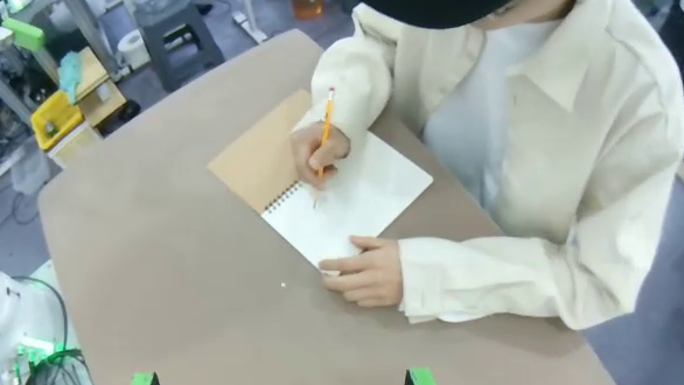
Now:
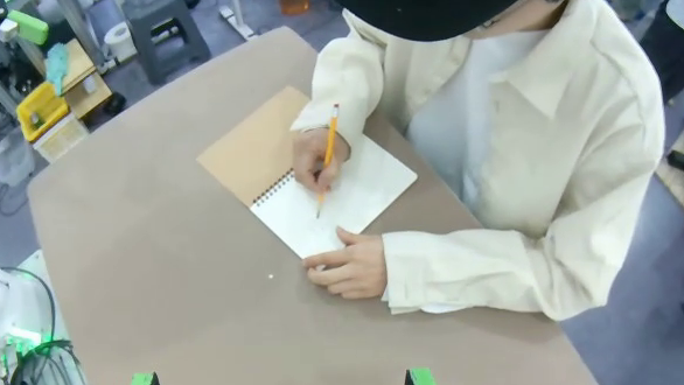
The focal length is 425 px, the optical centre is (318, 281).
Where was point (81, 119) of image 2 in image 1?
[95, 127]
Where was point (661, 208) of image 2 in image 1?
[680, 207]
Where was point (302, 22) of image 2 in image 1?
[316, 26]
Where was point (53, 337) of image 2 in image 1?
[65, 347]
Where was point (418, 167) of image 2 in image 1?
[434, 169]
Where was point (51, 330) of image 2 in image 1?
[64, 340]
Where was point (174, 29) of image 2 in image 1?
[187, 36]
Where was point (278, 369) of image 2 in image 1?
[291, 379]
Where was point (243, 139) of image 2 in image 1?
[254, 144]
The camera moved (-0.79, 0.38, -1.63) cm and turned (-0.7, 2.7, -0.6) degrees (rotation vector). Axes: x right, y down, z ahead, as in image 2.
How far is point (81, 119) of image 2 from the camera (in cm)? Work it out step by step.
In image 1: (95, 127)
Lens distortion: too large to triangulate
Depth ≈ 163.9 cm
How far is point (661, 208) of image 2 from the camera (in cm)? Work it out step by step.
In image 1: (680, 207)
Lens distortion: too large to triangulate
Depth ≈ 148.9 cm
